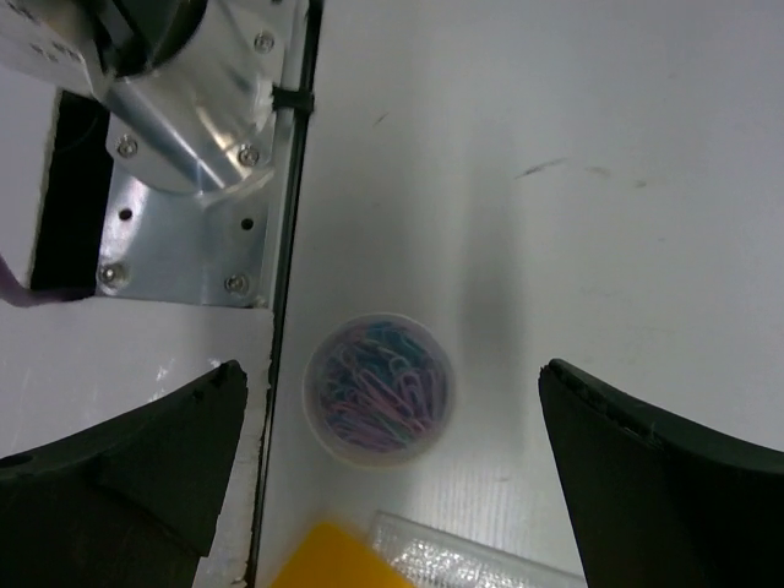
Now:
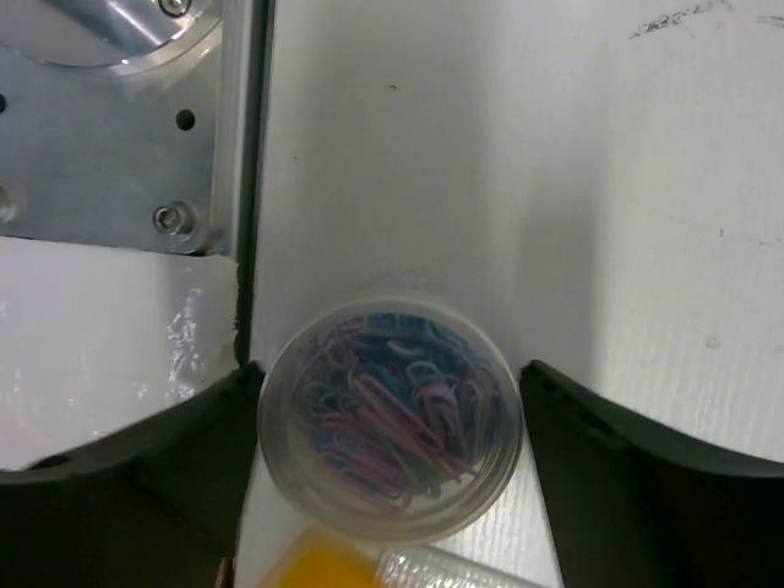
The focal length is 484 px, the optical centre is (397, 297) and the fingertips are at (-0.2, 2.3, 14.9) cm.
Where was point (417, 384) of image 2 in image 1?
[396, 375]
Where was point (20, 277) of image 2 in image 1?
[124, 324]
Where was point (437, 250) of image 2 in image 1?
[404, 304]
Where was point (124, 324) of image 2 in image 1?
[193, 355]
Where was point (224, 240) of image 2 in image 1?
[266, 298]
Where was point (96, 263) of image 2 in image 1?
[177, 314]
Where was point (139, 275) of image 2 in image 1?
[206, 321]
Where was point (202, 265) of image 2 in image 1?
[250, 314]
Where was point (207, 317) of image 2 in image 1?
[251, 350]
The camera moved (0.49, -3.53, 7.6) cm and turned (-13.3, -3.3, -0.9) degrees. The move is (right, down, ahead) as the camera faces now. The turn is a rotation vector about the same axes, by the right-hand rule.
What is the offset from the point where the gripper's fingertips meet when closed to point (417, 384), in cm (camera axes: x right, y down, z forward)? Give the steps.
Match in image 1: (396, 375)
Lens distortion: small
Corrected for the turn = (396, 375) rotated by (13.3, 3.3, 0.9) degrees = (424, 262)
Parallax in y = 262 - 384 = -122 px
Pixels from centre = 262 - 297 = -35 px
Depth = (focal length · move down - pixels from centre · move ahead) / parallax = (484 · (-3.53) - (-35) · 7.6) / (-122) = (-1708.52 - (-266)) / (-122) = -1442.52 / (-122) = 11.8 cm
Right of the camera = (x - centre x) · depth / focal length = (417 - 397) · 11.8 / 484 = 0.5 cm
Down from the camera = (y - centre y) · depth / focal length = (384 - 297) · 11.8 / 484 = 2.1 cm
From the fingertips = (right, down, depth) - fingertips = (0.5, 2.1, 11.8) - (-0.2, 2.3, 14.9) = (0.7, -0.2, -3.1) cm
Between the fingers? no
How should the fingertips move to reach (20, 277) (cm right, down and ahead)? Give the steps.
Match in image 1: (124, 324)
Lens distortion: small
Corrected for the turn = (124, 324) rotated by (13.3, 3.3, 0.9) degrees = (156, 208)
Parallax in x = 156 - 20 = 136 px
Pixels from centre = 156 - 397 = -241 px
Depth = (focal length · move right - pixels from centre · move ahead) / parallax = (484 · 0.49 - (-241) · 7.6) / 136 = (237.16 - (-1831.6)) / 136 = 2068.76 / 136 = 15.2 cm
Right of the camera ≈ -12.1 cm
Down from the camera ≈ -0.6 cm
From the fingertips = (right, down, depth) - fingertips = (-12.1, -0.6, 15.2) - (-0.2, 2.3, 14.9) = (-11.9, -2.9, 0.3) cm
Between the fingers? no
